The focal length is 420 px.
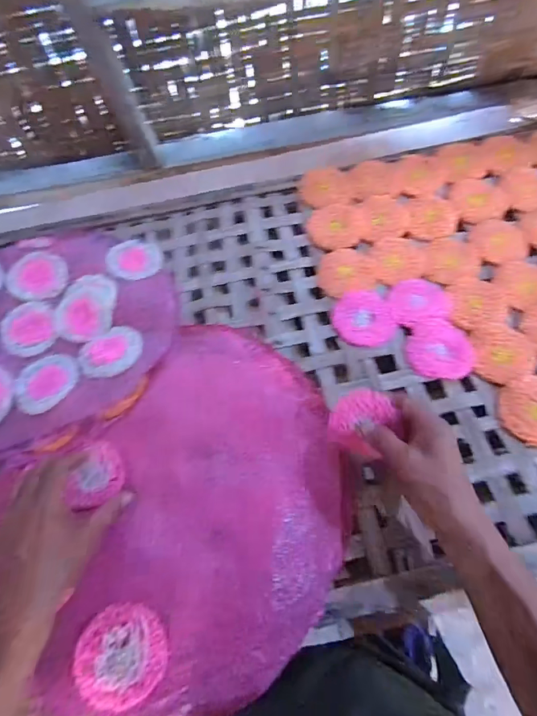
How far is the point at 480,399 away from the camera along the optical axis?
1.608ft

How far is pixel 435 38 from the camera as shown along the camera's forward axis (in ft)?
2.55

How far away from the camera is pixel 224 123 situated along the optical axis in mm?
889

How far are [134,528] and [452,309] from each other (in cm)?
45.2

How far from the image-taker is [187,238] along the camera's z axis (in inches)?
24.55

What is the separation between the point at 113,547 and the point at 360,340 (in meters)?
0.36

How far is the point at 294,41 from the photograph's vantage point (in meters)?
0.78

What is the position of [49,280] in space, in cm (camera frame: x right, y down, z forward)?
(-30.5, -10.8, 58.5)

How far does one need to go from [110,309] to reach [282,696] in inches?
18.45

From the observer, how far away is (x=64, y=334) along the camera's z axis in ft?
1.80

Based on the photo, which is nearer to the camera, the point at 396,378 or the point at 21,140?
the point at 396,378

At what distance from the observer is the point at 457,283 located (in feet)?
1.83

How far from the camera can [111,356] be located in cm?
52.0

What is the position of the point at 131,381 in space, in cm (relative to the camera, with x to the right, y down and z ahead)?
(-16.4, 2.7, 50.6)

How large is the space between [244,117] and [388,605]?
2.979ft

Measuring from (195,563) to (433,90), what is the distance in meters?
0.97

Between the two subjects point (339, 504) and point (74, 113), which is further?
point (74, 113)

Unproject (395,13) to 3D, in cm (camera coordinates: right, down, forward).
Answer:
(22.7, -61.7, 73.2)

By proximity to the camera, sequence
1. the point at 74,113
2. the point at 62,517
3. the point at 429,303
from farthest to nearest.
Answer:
the point at 74,113
the point at 429,303
the point at 62,517

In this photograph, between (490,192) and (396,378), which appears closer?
(396,378)

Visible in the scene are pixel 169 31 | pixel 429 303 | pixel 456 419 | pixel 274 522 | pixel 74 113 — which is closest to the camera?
pixel 274 522

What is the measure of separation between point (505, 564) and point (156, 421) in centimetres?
35.7

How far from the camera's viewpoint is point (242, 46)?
0.78 meters
